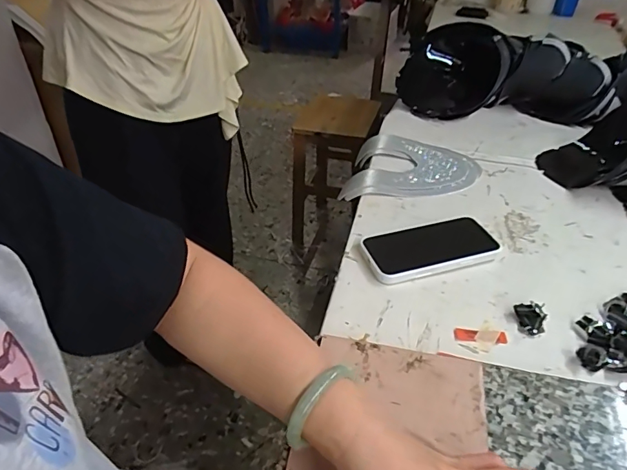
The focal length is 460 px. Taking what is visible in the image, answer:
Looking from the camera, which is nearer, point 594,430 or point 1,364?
point 1,364

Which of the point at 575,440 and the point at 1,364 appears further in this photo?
the point at 575,440

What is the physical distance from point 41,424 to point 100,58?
2.327ft

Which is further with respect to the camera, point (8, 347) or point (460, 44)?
point (460, 44)

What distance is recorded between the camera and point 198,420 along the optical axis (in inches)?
45.60

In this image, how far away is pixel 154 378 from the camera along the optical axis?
127.3cm

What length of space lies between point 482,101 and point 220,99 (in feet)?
1.678

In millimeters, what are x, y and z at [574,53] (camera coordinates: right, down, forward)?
(509, -352, 908)

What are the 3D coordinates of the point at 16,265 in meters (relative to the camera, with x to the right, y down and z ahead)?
(-0.141, 0.015, 0.219)

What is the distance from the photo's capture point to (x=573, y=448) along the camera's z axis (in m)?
0.346

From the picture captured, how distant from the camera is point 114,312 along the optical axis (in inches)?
12.04

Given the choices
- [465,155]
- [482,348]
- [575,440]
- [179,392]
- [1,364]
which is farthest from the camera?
[179,392]

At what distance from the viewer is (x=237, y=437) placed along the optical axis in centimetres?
111.9

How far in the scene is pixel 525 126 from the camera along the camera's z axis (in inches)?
36.06

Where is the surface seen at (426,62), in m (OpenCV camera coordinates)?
(0.245, -0.372, 1.011)

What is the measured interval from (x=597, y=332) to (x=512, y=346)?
8.6 centimetres

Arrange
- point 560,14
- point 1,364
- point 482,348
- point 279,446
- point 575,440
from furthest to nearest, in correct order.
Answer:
1. point 560,14
2. point 279,446
3. point 482,348
4. point 575,440
5. point 1,364

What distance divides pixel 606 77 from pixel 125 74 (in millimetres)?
858

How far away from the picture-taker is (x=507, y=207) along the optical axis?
66.9 cm

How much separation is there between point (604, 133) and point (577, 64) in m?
0.190

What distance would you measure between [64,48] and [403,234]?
2.018 feet

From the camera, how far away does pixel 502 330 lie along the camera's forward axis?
1.563 feet

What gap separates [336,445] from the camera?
0.935 ft
